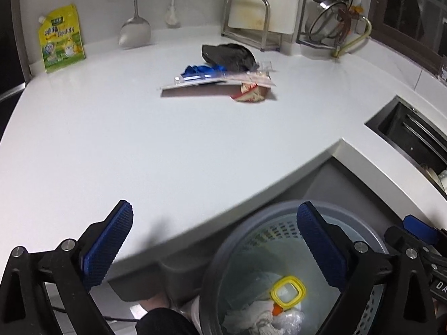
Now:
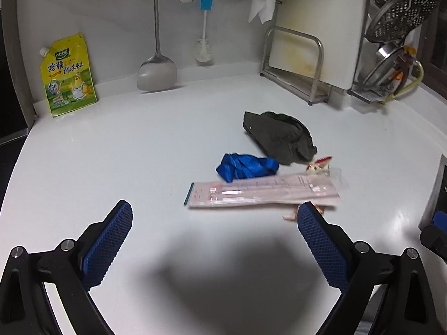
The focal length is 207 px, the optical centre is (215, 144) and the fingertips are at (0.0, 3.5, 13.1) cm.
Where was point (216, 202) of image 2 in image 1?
[179, 84]
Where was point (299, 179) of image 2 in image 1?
[242, 75]
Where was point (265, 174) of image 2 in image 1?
[216, 73]
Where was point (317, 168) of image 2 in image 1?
[258, 73]
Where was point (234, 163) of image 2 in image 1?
[194, 69]
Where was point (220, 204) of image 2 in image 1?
[182, 85]
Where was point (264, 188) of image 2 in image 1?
[214, 76]
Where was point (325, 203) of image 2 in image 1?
[263, 85]
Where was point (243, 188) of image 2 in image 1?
[199, 75]
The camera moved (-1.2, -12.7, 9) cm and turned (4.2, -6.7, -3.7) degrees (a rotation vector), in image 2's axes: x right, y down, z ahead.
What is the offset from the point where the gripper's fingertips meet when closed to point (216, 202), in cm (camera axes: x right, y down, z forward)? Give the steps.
Same point in image 1: (179, 84)
Lens distortion: small
With the camera's turn undone = (179, 84) rotated by (-4.2, 6.7, 3.7) degrees = (207, 99)
Parallax in y = 99 − 202 = -103 px
Pixels from centre = 99 − 144 = -45 px
Depth = (focal length × move down − pixels from centre × move ahead) ÷ parallax = (207 × (-12.7) − (-45) × 9) ÷ (-103) = (-2628.9 − (-405)) ÷ (-103) = -2223.9 ÷ (-103) = 21.6 cm
Right of the camera = (x − centre x) × depth ÷ focal length = (216 − 215) × 21.6 ÷ 207 = 0.1 cm
Down from the camera = (y − centre y) × depth ÷ focal length = (202 − 144) × 21.6 ÷ 207 = 6.1 cm
Offset = (right, down, depth) − fingertips = (0.1, 6.1, 21.6) − (0.0, 3.5, 13.1) = (0.1, 2.6, 8.5) cm
Between the fingers? no
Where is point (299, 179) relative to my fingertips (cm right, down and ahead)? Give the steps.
Same point in image 1: (242, 75)
Lens distortion: too large to triangulate
Estimated depth ≈ 23.0 cm
Right of the camera ≈ 10.0 cm
Down from the camera ≈ 4.2 cm
Offset = (right, down, depth) − fingertips = (10.0, 4.2, 23.0) − (0.0, 3.5, 13.1) = (10.0, 0.7, 9.9) cm
Between the fingers? no
